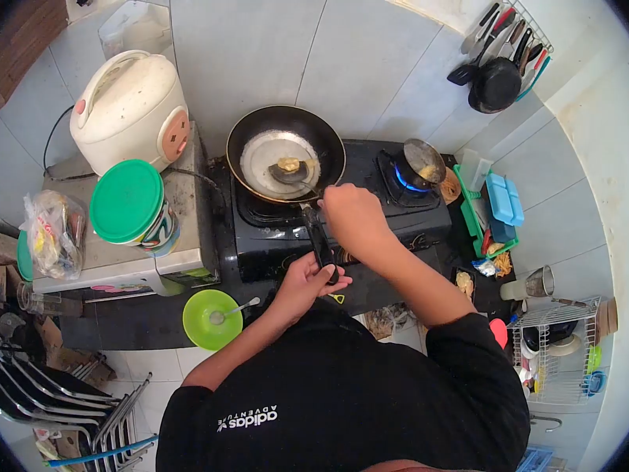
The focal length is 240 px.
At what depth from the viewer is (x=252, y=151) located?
1.946 feet

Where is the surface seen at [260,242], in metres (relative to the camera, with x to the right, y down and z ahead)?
(-0.129, 0.015, 0.571)

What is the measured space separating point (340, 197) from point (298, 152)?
0.357 meters

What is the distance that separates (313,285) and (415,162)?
539mm

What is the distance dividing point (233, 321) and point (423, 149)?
764 millimetres

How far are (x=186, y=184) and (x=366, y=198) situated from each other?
1.069ft

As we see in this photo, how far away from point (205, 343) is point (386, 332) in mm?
1220

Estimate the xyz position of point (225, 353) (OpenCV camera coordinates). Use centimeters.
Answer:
(-15.1, 19.8, 35.5)

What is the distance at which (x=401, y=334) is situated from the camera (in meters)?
1.445

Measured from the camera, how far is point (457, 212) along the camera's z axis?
3.090 ft

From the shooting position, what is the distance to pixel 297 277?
39.1 centimetres

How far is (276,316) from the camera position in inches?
14.28

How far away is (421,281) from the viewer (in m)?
0.317

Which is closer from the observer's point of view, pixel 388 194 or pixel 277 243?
pixel 277 243

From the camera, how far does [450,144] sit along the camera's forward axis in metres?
0.942

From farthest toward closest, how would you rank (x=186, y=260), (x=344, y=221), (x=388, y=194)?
(x=388, y=194) > (x=186, y=260) > (x=344, y=221)

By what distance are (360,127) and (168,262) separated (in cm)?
71.3

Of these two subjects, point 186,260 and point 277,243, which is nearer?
point 186,260

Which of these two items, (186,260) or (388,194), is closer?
(186,260)

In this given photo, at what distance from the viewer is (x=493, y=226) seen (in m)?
0.814

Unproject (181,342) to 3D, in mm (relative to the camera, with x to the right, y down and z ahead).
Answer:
(-361, 292, 540)

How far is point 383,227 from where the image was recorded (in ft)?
1.049

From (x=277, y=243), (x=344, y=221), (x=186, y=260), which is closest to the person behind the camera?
(x=344, y=221)
